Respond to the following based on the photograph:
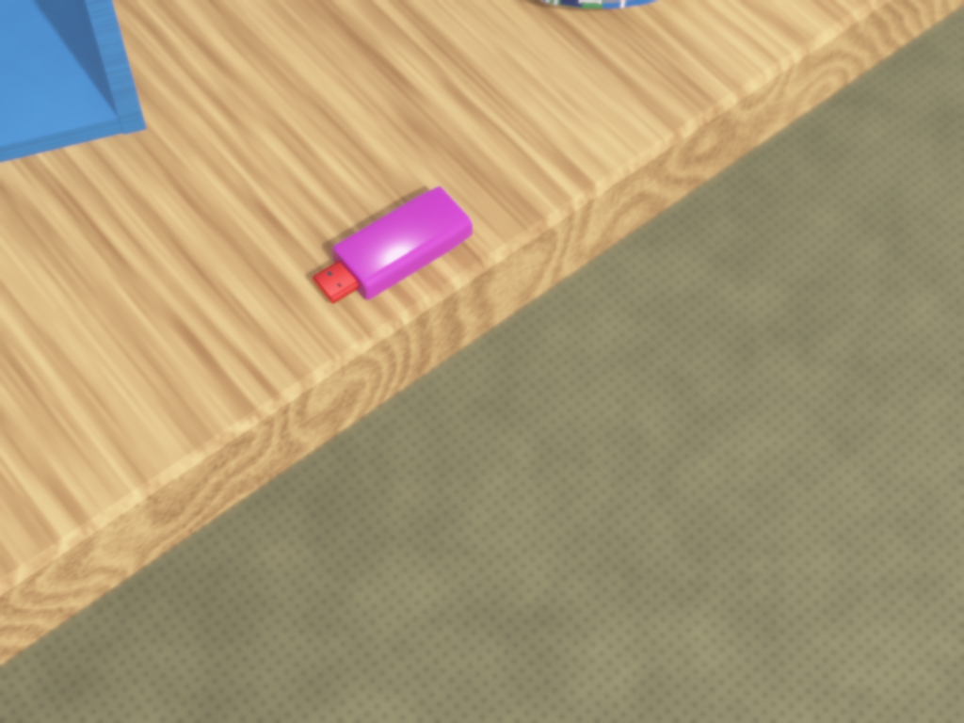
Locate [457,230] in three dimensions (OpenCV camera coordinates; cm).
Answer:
(-0.5, -2.9, 34.2)

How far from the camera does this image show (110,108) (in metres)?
0.360

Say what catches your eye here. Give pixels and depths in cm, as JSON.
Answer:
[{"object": "plug", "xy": [394, 247], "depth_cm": 33.9}]

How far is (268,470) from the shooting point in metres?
0.345

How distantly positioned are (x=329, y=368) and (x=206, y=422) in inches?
1.11

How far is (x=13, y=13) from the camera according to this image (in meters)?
0.375

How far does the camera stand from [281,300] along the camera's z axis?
340mm

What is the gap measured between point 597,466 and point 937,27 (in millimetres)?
566

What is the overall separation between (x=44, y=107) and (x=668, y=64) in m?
0.146

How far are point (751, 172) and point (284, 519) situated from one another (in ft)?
1.671

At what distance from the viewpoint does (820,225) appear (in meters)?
1.343

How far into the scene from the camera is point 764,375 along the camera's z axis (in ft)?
4.153

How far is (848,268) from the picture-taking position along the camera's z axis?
132.0 cm

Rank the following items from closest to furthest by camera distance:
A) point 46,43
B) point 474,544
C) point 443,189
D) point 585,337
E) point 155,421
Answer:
point 155,421
point 443,189
point 46,43
point 474,544
point 585,337

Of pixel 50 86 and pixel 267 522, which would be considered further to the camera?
pixel 267 522

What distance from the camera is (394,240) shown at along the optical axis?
340mm

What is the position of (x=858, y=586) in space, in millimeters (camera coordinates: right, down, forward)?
(280, 167, 1173)

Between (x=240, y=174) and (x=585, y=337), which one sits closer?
(x=240, y=174)
